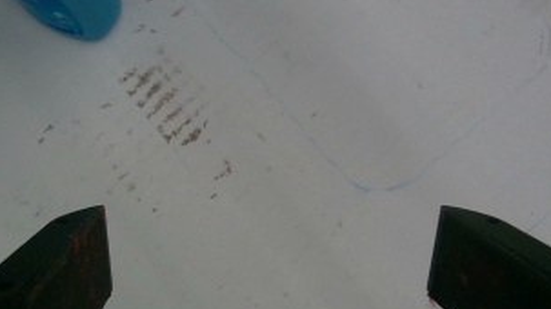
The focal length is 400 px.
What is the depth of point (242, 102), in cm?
29.3
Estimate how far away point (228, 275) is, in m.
0.273
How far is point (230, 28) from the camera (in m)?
0.304
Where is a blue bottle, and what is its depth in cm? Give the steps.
Position in the image: (79, 8)
Edges: (30, 12), (119, 12)
Apparent span = 119 − 30 = 89 px
Physical span ≈ 6.6 cm
Distance = focal length × physical span / apparent span = 400 × 6.6 / 89 = 29.7 cm
